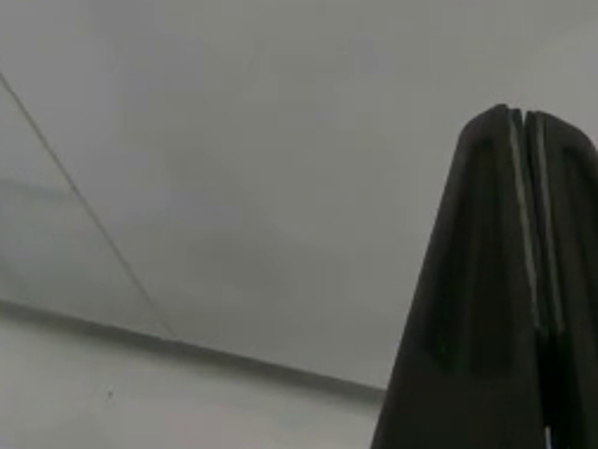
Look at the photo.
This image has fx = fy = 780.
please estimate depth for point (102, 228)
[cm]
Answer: 60.0 centimetres.
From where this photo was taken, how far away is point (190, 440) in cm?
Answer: 78.2 centimetres.
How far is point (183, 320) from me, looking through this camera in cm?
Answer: 69.9 centimetres.
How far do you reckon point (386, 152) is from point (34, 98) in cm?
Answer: 21.0 centimetres.
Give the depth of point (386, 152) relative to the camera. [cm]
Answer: 42.1 centimetres.
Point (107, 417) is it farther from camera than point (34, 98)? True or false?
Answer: True.
